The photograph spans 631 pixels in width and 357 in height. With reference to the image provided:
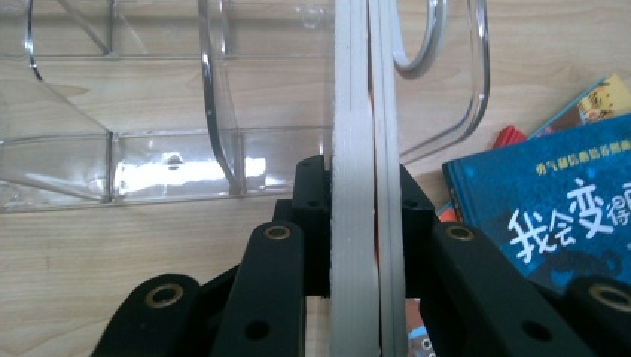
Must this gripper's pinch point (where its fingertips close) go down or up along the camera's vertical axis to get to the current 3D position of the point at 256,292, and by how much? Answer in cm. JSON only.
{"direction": "down", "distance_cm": 1.8}

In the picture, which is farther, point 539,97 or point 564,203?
point 539,97

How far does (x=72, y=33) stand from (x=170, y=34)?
6.4cm

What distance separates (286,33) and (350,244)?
212 mm

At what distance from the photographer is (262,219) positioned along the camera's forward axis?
219 millimetres

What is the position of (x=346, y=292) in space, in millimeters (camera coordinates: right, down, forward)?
(7, 25, 70)

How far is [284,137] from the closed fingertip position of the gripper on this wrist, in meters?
0.126

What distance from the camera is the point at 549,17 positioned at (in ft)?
0.922

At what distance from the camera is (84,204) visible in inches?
8.03

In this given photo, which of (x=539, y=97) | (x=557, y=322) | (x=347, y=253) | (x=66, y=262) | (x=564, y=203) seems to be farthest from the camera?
(x=539, y=97)

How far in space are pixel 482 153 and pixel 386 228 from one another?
176 millimetres

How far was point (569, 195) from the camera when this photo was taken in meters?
0.222

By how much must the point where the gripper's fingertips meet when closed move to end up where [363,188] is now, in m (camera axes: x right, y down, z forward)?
(0.001, 0.000, -0.037)

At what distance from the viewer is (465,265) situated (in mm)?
64

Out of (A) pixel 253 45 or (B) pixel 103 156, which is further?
(A) pixel 253 45

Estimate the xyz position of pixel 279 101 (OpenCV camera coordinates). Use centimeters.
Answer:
(-2.6, -5.5, 23.3)

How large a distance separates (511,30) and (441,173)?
0.145 meters

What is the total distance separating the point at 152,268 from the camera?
20.4 cm

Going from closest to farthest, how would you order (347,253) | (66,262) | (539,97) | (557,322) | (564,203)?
(557,322) → (347,253) → (66,262) → (564,203) → (539,97)

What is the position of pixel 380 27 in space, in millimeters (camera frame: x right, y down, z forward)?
(17, -39, 83)

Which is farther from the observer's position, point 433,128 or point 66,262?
point 433,128

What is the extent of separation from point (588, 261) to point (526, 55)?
0.555 ft

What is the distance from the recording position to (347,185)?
7.5cm

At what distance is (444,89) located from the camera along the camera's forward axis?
0.835 ft

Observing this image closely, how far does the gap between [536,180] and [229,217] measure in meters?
0.211

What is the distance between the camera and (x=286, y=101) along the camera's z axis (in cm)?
23.4

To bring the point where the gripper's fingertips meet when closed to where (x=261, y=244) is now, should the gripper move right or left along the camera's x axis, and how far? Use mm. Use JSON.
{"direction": "left", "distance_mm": 22}
